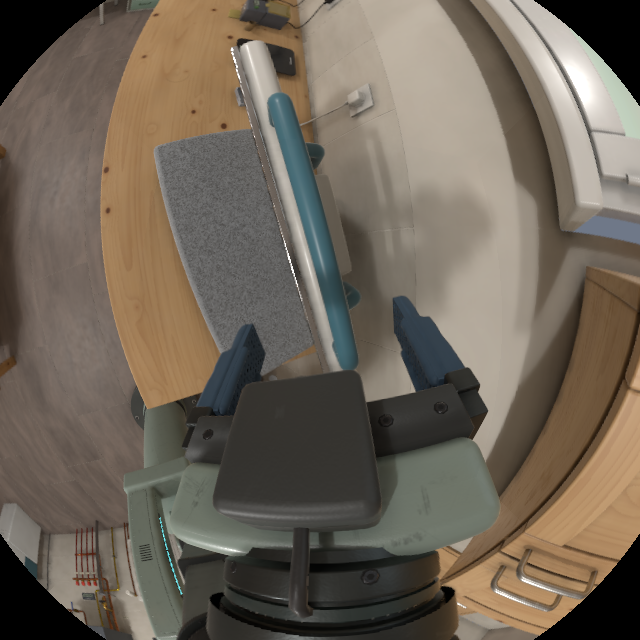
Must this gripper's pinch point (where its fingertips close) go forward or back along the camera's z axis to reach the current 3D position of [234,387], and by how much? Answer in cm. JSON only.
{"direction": "back", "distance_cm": 5.1}

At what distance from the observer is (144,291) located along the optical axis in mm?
426

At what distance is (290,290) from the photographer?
558 mm

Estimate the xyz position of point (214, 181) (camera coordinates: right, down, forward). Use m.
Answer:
(-0.223, -0.293, 0.394)

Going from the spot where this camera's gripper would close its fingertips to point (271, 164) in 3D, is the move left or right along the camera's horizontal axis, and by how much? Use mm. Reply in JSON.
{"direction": "left", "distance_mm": 56}

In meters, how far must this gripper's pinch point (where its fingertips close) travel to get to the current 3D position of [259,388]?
0.105

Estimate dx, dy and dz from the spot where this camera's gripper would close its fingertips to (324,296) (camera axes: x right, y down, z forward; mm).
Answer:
(1, -26, 49)

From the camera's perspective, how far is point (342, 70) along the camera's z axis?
1.306 ft

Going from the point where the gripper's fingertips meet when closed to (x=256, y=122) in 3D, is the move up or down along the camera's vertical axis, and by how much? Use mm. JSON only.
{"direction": "up", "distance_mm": 223}

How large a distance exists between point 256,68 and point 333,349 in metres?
0.368

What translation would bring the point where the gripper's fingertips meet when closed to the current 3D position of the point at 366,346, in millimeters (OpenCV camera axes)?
(131, 72, 500)

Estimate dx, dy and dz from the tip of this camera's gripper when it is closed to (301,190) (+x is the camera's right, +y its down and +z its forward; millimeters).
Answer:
(-18, -110, 9)

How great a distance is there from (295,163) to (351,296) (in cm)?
27.1

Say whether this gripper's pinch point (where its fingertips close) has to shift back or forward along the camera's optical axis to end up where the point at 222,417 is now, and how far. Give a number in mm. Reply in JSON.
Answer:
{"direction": "back", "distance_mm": 83}

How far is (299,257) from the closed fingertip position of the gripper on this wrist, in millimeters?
122

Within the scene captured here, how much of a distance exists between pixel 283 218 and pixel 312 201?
0.231 feet

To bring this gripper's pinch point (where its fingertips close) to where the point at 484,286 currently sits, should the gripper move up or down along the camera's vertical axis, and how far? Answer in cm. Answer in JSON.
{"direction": "up", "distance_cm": 6.7}

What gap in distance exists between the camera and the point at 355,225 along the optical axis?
22.62 inches

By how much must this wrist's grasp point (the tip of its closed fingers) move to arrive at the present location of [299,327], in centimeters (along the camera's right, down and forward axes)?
(-5.6, 1.4, 43.5)

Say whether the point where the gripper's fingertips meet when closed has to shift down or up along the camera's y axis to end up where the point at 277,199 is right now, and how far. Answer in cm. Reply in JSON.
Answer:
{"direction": "up", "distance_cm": 13.4}
